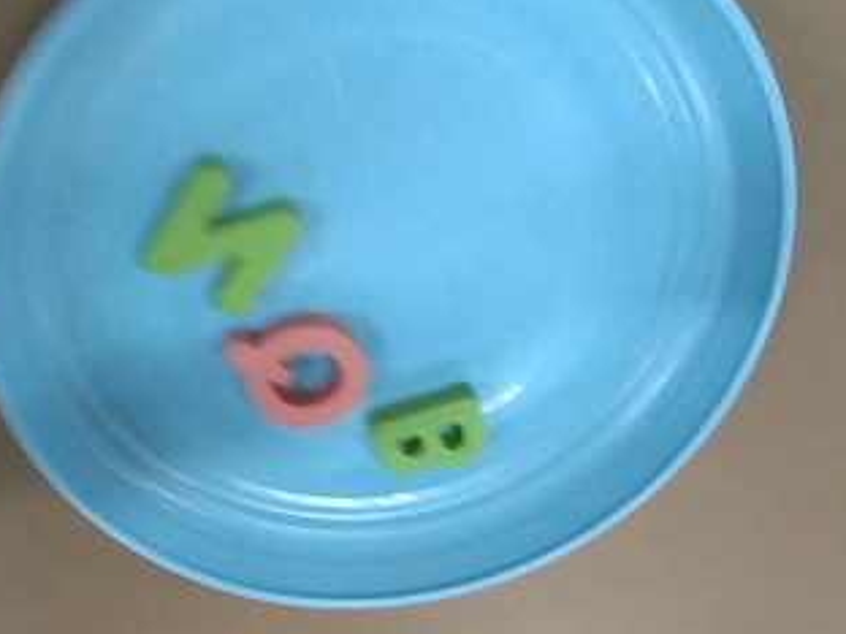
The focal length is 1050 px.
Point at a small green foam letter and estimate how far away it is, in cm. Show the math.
Location: (199, 234)
Opposite edges: (172, 208), (277, 270)
Size in pixels = sqrt((277 - 172)**2 + (270 - 208)**2) = 122 px
Actual size ~ 2.9 cm
Distance from the camera = focal length * actual size / size in pixels = 1050 * 2.9 / 122 = 25.0 cm
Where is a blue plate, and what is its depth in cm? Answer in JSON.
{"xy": [481, 112], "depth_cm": 25.3}
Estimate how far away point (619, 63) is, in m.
0.249
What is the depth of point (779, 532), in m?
0.348
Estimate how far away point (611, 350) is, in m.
0.291
